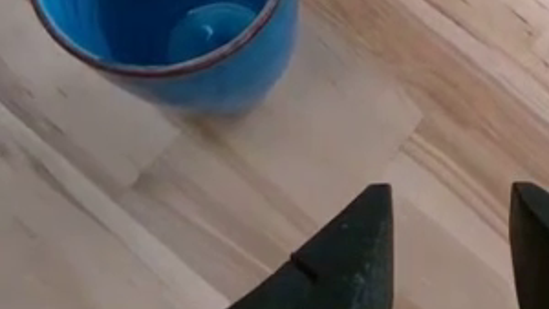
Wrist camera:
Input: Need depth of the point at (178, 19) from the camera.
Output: Approximately 30.5 cm.
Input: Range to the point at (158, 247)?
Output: Approximately 29.7 cm.
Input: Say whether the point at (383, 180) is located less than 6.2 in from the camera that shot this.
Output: No.
